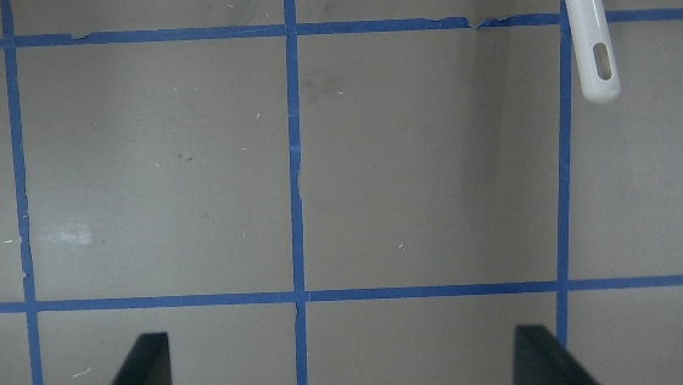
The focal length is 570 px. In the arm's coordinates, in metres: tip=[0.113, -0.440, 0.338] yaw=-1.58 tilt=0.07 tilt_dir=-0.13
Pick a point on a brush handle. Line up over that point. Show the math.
Brush handle: pixel (598, 70)
Where the gripper would land: (310, 189)
Error right in the image ≈ 0.209 m
Error up in the image ≈ 0.094 m
Image right, in the arm's axes = (cos(yaw), sin(yaw)) = (cos(-1.58), sin(-1.58)) = (-0.009, -1.000)
Image up, in the arm's axes = (-sin(yaw), cos(yaw)) = (1.000, -0.009)
Move = error right · image right + error up · image up = 0.209 · (-0.009, -1.000) + 0.094 · (1.000, -0.009) = (0.092, -0.210) m
New position = tip + move = (0.113, -0.440) + (0.092, -0.210) = (0.205, -0.650) m
Distance to move = √(0.092² + (-0.210)²) = 0.229 m
Lined up already (within 0.02 m)? 0.229 ≥ 0.02, so no
